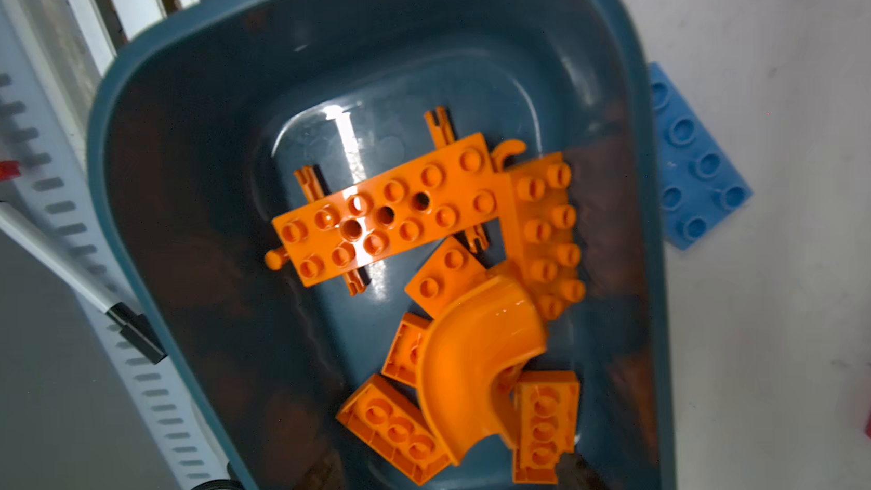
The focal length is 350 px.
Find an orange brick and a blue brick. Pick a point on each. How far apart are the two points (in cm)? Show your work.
Orange brick: pixel (379, 415), depth ~ 19.2 cm
Blue brick: pixel (704, 190), depth ~ 13.8 cm
Difference across the image ~ 17.3 cm
Depth difference = 19.2 - 13.8 = 5.4 cm
Total distance = sqrt(difference across the image**2 + depth difference**2) = sqrt(17.3**2 + 5.4**2) = 18.1 cm
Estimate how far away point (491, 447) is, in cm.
20.7
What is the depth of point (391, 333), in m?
0.186
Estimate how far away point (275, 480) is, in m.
0.149
